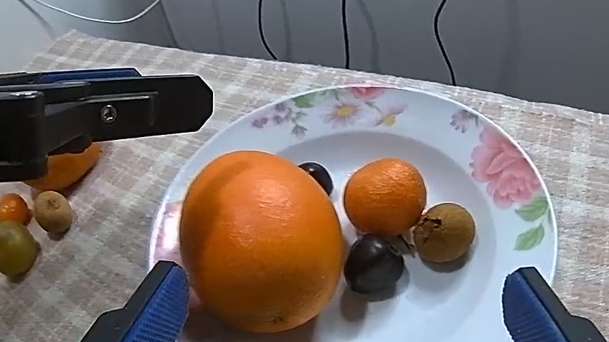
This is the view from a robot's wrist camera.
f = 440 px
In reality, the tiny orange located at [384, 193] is 3.7 centimetres wide.
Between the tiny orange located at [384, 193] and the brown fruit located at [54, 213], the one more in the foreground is the tiny orange.
